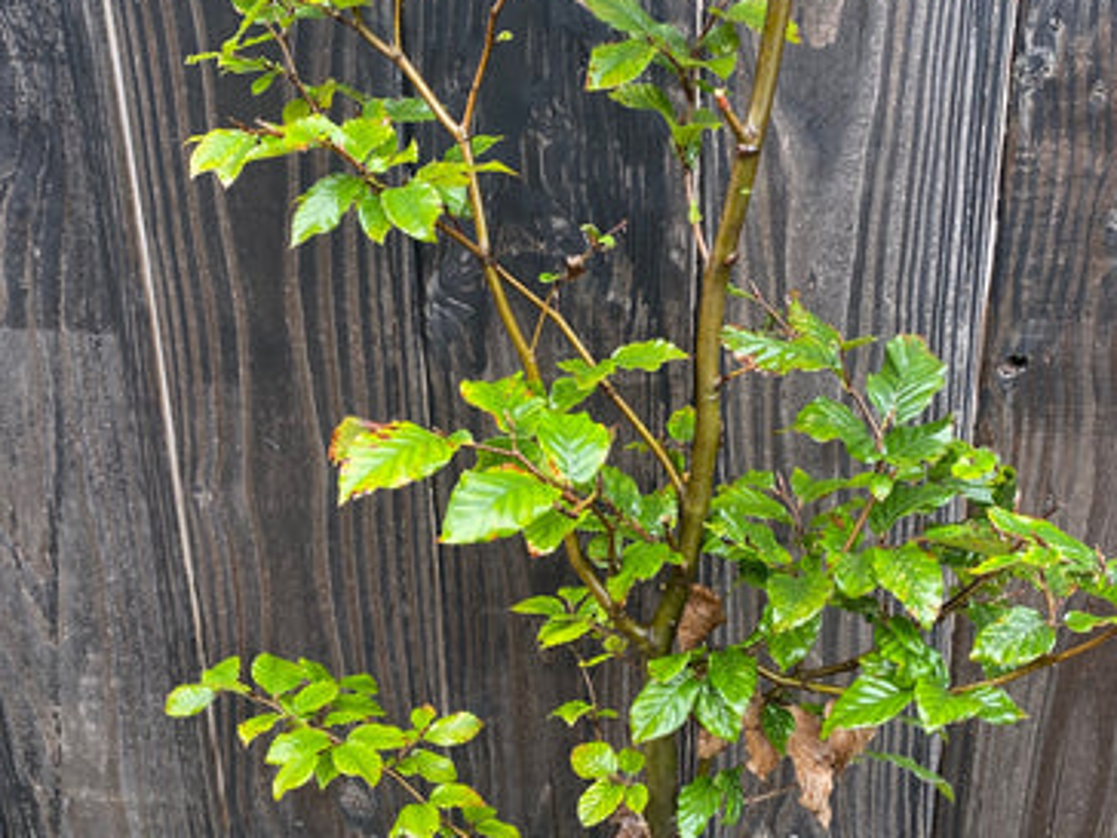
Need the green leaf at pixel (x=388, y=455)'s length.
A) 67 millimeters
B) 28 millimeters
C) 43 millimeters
A)
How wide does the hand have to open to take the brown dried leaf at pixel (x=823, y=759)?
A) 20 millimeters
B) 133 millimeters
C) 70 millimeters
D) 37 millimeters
D)
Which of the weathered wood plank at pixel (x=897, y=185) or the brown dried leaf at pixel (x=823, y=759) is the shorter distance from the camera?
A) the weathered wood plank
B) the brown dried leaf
B)
